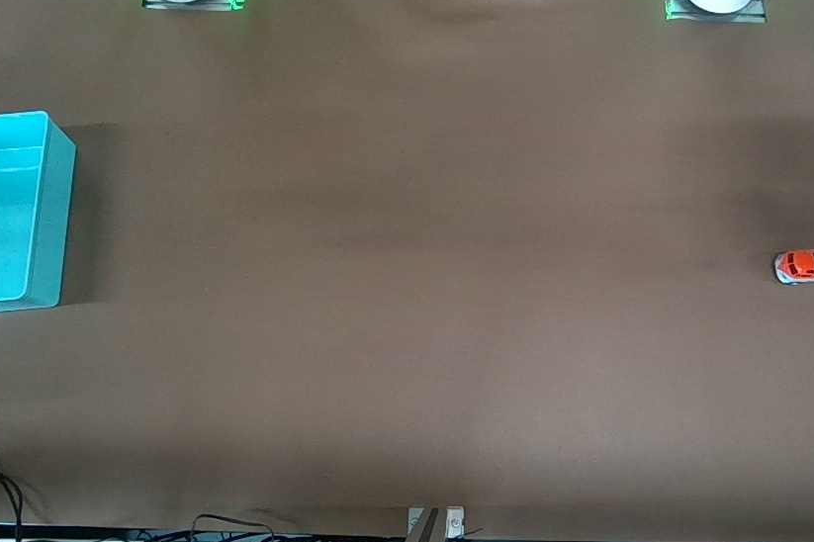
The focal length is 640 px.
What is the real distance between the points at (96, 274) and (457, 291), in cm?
60.4
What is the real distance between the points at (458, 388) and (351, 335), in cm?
19.1
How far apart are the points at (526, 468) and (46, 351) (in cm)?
78.8
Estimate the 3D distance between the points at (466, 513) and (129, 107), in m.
0.92
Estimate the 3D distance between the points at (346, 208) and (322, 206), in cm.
4.2
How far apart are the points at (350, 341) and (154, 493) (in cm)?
36.3
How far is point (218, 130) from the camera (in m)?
1.17
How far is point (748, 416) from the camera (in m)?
1.01
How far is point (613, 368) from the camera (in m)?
1.03
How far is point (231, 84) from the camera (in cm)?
119.1
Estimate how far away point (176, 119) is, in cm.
117.5
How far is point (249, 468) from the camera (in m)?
0.98
